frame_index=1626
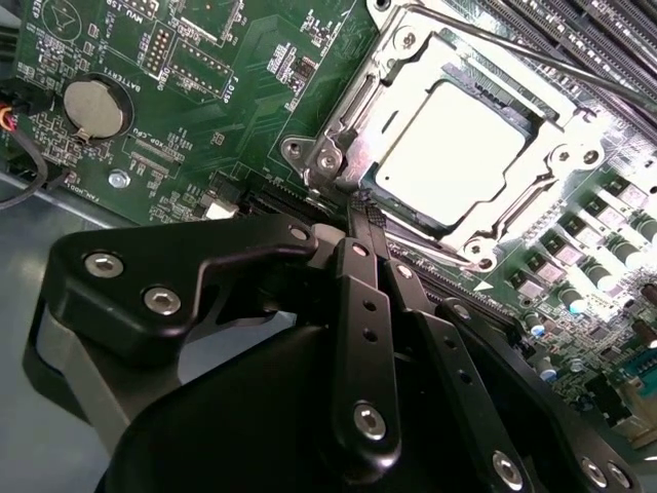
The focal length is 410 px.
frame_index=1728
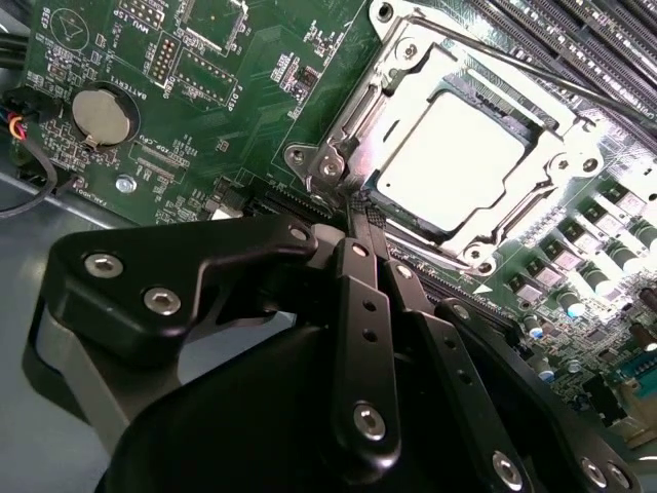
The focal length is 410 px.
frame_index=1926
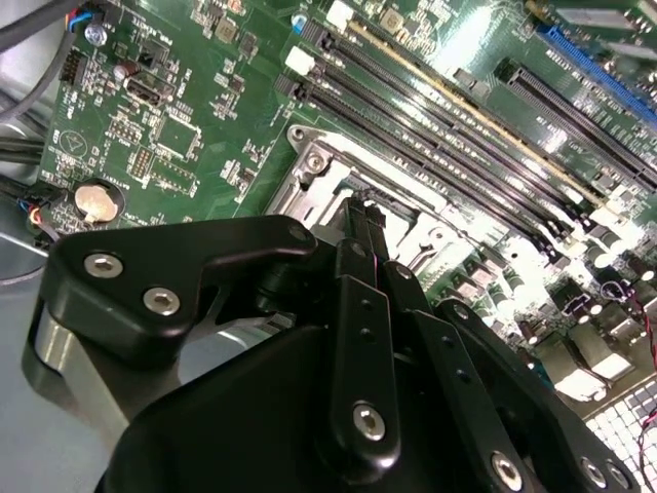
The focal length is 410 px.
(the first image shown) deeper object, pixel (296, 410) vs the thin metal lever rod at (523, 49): the thin metal lever rod at (523, 49)
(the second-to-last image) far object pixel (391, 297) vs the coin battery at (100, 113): the coin battery at (100, 113)
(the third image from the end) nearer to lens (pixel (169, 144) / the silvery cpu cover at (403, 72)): the silvery cpu cover at (403, 72)
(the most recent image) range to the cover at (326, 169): 0.179 m
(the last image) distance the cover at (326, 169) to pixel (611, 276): 0.158 m
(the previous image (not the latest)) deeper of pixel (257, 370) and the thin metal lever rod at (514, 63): the thin metal lever rod at (514, 63)
